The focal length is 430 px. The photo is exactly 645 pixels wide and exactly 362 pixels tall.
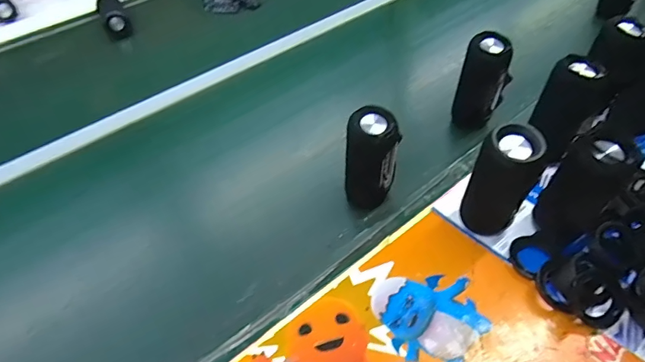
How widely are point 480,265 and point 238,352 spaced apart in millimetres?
306

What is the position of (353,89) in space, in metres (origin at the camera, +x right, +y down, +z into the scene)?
(0.076, -0.227, 1.068)

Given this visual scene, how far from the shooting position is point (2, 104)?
106.6 cm

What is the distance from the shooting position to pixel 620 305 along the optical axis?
0.47m

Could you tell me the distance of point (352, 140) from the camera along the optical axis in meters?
0.56

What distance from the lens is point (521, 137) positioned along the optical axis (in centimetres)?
47.2

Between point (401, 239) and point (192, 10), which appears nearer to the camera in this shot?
point (401, 239)

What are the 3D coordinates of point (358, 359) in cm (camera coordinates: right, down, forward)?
(4.0, 19.4, 46.6)

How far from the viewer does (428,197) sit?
0.63 m

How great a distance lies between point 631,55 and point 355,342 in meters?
0.56

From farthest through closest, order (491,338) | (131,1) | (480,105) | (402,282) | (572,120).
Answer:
(131,1) → (480,105) → (572,120) → (402,282) → (491,338)

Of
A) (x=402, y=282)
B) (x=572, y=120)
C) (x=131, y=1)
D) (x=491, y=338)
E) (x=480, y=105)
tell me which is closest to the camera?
(x=491, y=338)

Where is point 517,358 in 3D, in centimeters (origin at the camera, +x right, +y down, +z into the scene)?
(20.6, 18.8, 45.5)

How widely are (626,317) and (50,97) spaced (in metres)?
1.31

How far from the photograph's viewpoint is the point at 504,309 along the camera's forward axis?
494 millimetres

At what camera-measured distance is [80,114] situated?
121.8 centimetres

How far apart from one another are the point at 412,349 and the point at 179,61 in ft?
3.97

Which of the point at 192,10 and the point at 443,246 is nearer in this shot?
the point at 443,246

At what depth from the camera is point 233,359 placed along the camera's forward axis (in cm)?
47.4

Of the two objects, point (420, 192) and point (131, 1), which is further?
point (131, 1)

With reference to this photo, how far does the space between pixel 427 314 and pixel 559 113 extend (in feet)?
1.13

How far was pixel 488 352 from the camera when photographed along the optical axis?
1.518ft
